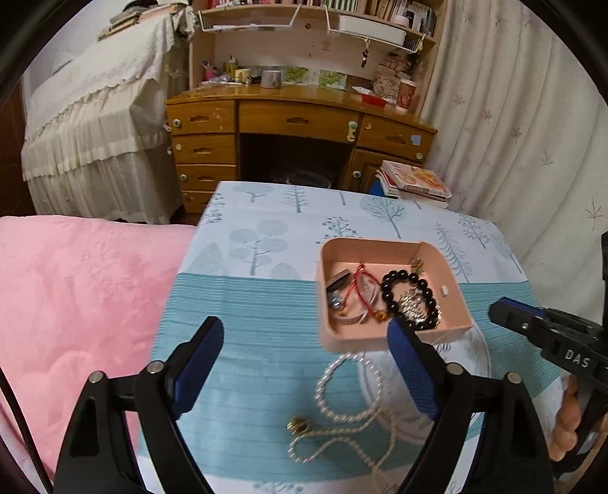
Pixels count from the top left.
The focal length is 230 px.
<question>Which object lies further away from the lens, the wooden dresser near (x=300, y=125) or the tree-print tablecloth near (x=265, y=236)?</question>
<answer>the wooden dresser</answer>
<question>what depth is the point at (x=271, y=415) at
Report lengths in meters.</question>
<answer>0.181 m</answer>
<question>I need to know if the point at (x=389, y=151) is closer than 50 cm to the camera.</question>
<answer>no</answer>
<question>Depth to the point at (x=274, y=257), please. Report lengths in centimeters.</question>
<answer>30.6 cm</answer>
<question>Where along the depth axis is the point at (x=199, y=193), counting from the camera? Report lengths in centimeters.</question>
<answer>108.8 cm</answer>
